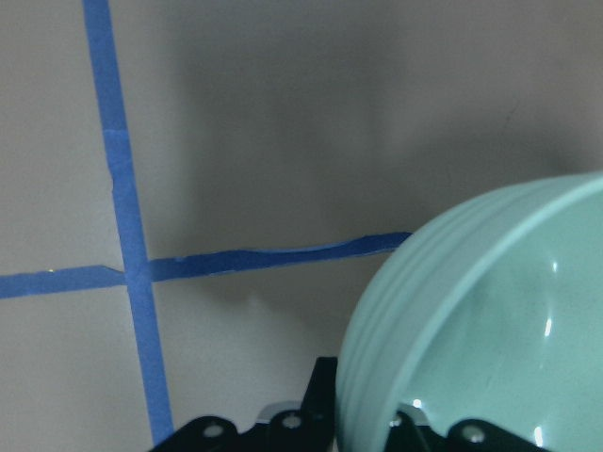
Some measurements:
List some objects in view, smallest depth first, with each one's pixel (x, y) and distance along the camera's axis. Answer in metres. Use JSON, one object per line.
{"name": "blue tape", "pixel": [103, 54], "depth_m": 0.172}
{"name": "blue tape", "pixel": [94, 277], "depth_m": 0.185}
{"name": "blue tape", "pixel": [221, 262], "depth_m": 0.191}

